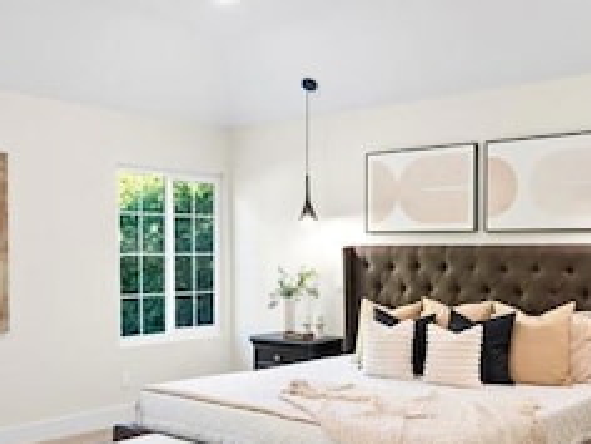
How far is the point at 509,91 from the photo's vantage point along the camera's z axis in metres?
5.32

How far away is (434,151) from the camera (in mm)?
5654

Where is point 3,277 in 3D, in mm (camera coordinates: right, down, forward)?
(-2096, 409, 5382)

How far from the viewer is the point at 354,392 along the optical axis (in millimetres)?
3847

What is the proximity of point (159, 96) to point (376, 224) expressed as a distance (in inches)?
81.4

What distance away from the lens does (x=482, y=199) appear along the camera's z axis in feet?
17.8

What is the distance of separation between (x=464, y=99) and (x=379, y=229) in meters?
1.19

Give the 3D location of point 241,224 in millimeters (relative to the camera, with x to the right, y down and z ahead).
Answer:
(-501, 40, 7019)

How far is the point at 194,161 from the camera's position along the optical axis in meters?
6.77

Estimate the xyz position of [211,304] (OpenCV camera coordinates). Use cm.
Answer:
(-79, 80, 704)

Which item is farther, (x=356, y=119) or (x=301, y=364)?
(x=356, y=119)

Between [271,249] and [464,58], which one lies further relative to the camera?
[271,249]

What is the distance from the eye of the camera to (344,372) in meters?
4.79

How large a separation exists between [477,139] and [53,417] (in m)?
3.79

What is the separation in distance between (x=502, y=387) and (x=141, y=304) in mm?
3321

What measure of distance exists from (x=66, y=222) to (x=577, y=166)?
3.75 m

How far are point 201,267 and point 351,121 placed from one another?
78.2 inches

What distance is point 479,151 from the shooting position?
544 cm

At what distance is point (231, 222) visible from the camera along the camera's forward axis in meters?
7.08

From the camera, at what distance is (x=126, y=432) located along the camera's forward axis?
13.9 feet

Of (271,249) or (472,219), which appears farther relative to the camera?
(271,249)
